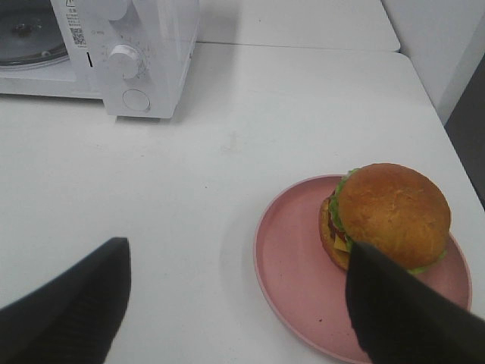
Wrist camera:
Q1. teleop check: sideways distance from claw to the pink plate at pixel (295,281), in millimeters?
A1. For the pink plate at pixel (295,281): 57 mm to the right.

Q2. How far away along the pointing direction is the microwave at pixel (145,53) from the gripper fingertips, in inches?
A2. It's 14.8 in.

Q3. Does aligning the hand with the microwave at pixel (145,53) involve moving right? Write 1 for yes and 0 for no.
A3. 0

